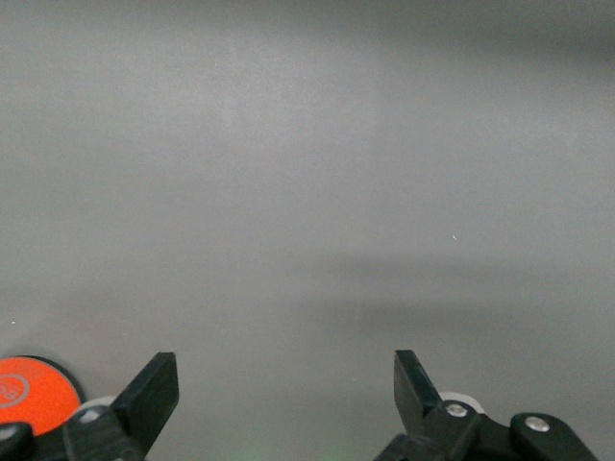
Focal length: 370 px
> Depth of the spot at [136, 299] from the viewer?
59.8 centimetres.
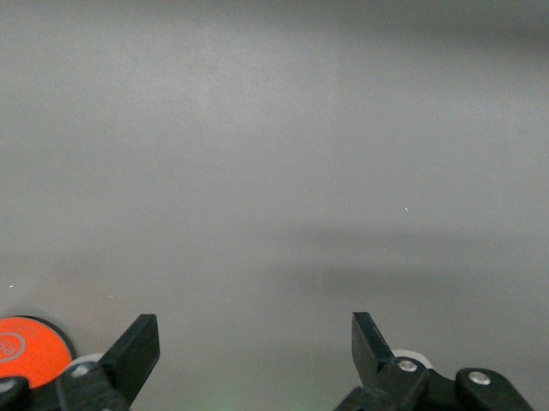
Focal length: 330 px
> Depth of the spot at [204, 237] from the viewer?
58.3 centimetres.
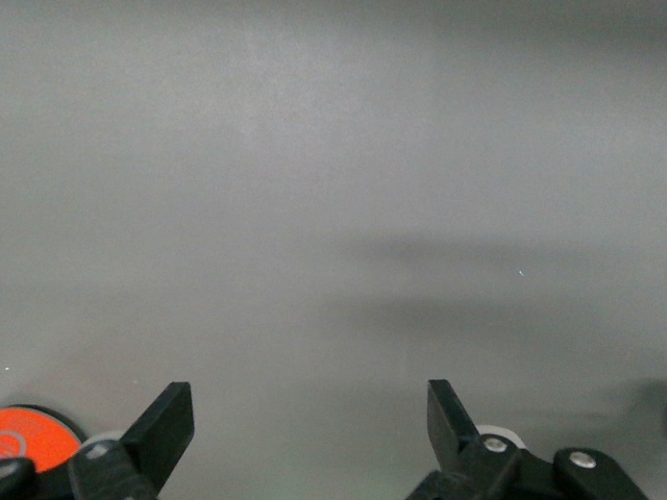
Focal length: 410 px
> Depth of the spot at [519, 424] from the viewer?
56.8 centimetres.
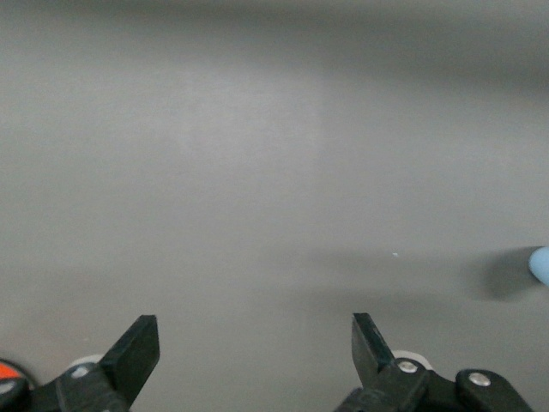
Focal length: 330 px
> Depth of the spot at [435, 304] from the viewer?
53.8 centimetres.
